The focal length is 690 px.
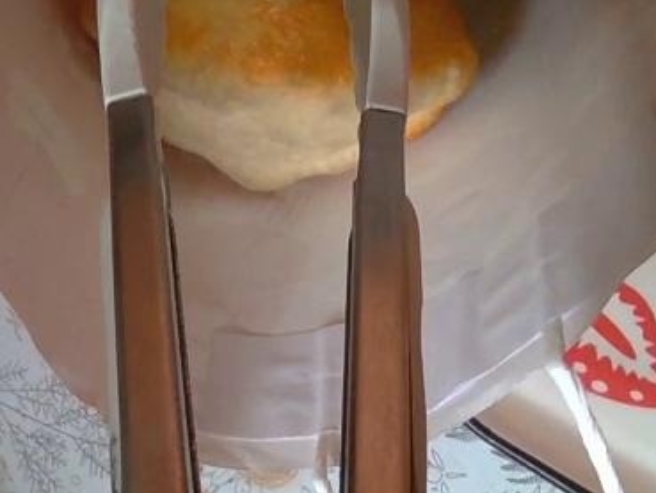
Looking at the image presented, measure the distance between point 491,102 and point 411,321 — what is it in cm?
18.5

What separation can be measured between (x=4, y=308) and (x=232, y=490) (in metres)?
0.194

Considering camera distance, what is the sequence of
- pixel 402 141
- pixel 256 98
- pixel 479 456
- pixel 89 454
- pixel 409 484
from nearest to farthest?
pixel 409 484 < pixel 402 141 < pixel 256 98 < pixel 479 456 < pixel 89 454

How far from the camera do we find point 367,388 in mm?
83

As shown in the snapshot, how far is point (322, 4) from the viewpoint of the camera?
223 mm

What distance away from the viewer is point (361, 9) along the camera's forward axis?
122mm

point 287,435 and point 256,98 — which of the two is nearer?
point 287,435

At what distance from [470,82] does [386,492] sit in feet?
0.637

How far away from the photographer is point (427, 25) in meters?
0.237

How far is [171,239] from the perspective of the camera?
0.092m

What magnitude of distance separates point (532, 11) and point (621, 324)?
0.129 metres

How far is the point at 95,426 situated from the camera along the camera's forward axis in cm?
38.8

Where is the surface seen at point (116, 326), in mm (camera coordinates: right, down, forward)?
(-26, 10, 83)

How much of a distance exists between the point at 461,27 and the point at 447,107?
0.089ft

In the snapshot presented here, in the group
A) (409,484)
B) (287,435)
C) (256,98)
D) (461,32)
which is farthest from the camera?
(461,32)

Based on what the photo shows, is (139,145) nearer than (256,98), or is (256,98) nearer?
(139,145)

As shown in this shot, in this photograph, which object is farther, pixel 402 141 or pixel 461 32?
pixel 461 32

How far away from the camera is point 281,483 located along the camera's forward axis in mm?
342

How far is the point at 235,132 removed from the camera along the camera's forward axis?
23.7 centimetres

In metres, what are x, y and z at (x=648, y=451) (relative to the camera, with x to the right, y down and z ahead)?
(0.128, 0.083, 0.285)

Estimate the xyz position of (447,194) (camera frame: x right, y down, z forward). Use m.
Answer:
(0.041, -0.017, 0.253)

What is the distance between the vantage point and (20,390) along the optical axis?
1.349 feet

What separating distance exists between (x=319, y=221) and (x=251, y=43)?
0.250 ft
